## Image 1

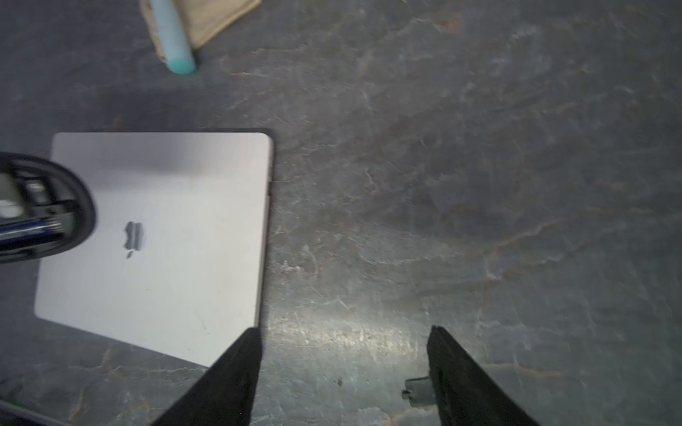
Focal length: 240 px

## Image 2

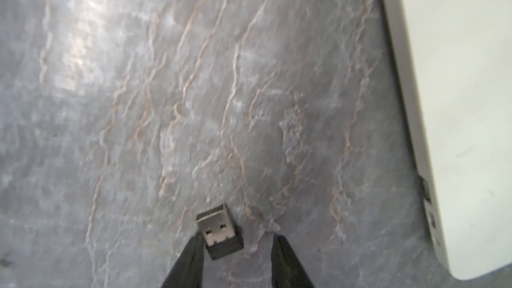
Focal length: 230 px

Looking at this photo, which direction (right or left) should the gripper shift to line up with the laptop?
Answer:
right
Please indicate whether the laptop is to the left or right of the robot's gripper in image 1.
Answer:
left
